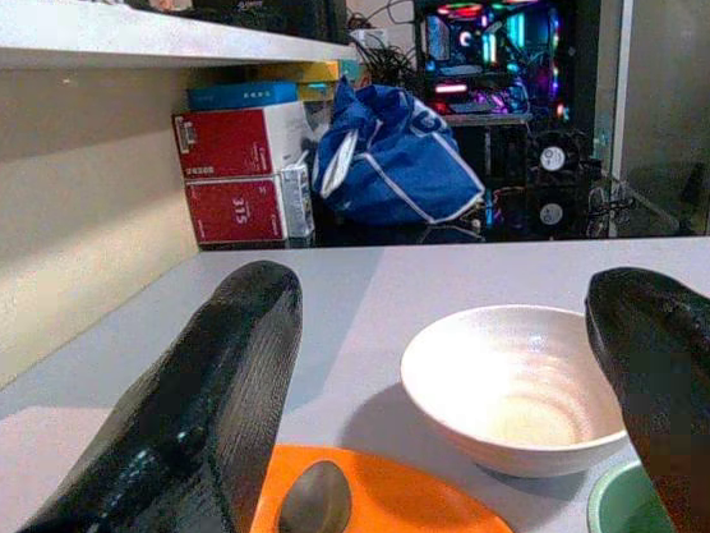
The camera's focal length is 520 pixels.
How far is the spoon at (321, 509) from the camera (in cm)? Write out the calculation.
Actual size: about 4.0 cm
Edge pixels: (281, 509), (350, 509)
Size in the image = 350 - 281 = 69 px
Distance from the camera = focal length * actual size / size in the image = 520 * 4.0 / 69 = 30.1 cm
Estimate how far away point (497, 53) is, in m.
1.210
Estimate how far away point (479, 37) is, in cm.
120.3
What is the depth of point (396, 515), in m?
0.287
